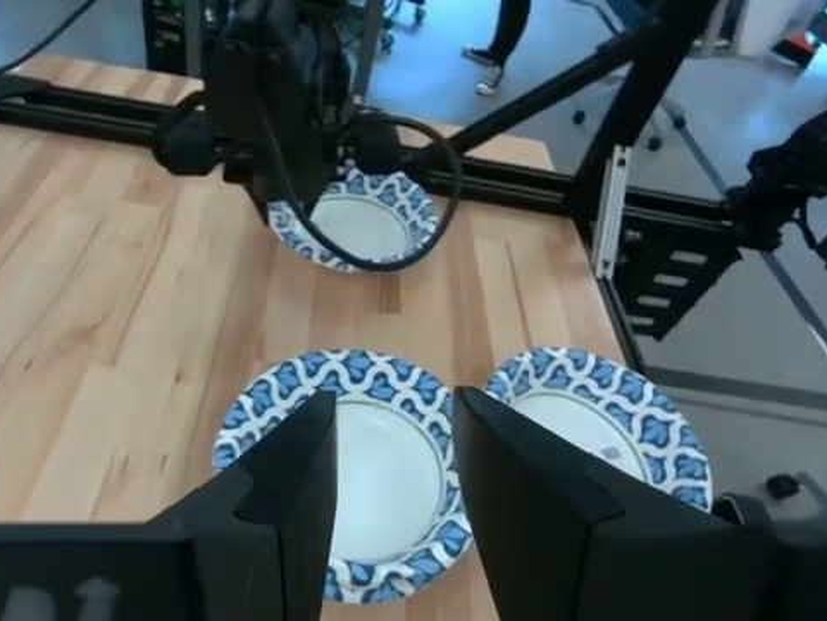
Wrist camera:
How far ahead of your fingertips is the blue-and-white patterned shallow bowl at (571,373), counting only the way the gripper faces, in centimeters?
35.3 centimeters or so.

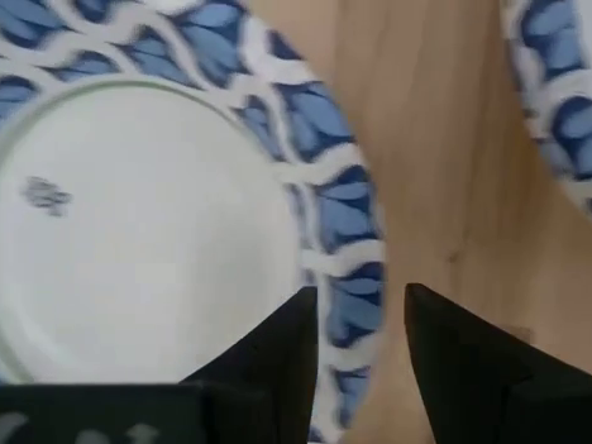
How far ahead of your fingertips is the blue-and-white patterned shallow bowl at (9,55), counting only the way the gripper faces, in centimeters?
3.9 centimeters or so.

